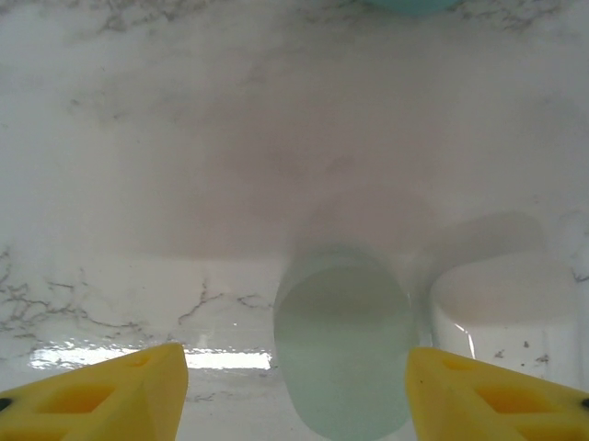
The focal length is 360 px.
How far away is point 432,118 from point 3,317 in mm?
156

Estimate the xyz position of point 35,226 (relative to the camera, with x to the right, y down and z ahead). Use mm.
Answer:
(-83, 1, 115)

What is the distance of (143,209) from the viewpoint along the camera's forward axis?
11.5cm

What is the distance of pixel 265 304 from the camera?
124 mm

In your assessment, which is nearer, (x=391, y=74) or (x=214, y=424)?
(x=391, y=74)

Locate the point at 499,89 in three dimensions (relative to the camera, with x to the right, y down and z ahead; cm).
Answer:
(6.1, -4.0, 10.8)

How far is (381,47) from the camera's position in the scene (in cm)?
10.4

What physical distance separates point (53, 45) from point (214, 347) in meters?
0.106

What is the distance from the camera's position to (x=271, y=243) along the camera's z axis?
0.390 ft

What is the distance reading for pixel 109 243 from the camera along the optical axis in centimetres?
11.8

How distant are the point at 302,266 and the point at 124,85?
77mm

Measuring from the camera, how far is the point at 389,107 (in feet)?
0.357

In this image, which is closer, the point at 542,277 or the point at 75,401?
the point at 75,401

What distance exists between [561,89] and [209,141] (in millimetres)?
108

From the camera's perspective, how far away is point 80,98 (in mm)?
106

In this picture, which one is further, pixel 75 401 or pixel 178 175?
pixel 178 175

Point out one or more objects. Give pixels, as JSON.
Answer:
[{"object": "charging case", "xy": [342, 344]}]

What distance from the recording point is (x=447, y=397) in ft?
0.226
